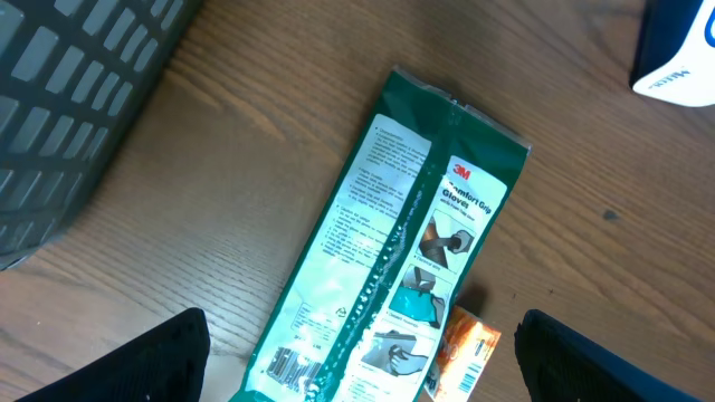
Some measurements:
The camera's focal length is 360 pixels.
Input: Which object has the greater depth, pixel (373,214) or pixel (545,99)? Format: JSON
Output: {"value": "pixel (545,99)"}
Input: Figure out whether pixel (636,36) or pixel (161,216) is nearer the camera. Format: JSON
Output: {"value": "pixel (161,216)"}
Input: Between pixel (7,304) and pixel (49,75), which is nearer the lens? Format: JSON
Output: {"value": "pixel (49,75)"}
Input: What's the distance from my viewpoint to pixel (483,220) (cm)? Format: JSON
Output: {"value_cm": 30.3}
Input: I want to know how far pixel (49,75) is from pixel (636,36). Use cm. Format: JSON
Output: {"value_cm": 48.3}
